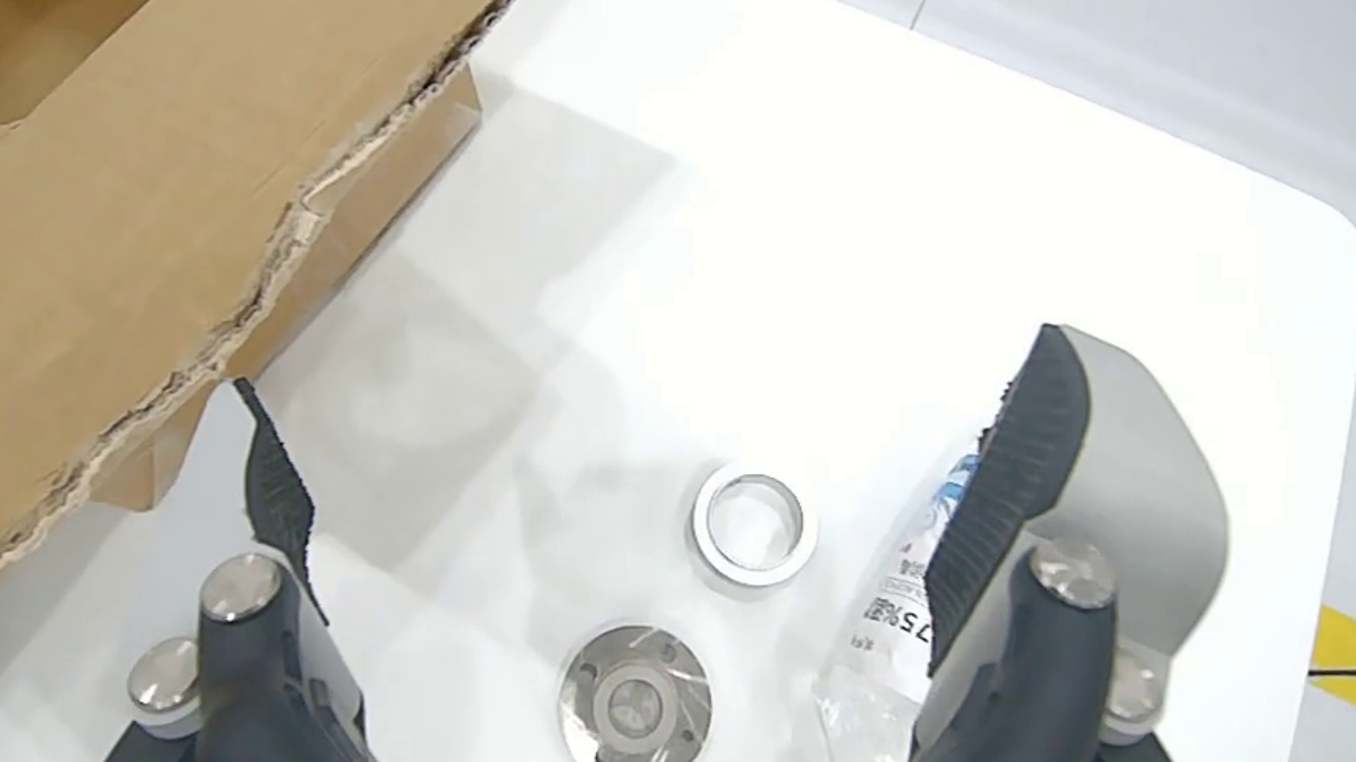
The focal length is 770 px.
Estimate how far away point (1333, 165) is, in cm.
111.5
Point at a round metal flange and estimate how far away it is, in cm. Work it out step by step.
Location: (631, 701)
Edge pixels: (560, 707), (710, 707)
Span in pixels = 710 - 560 = 150 px
Physical span ≈ 5.5 cm
Distance = focal length · physical span / span in pixels = 770 · 5.5 / 150 = 28.2 cm
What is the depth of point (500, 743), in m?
0.279
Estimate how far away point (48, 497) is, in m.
0.130
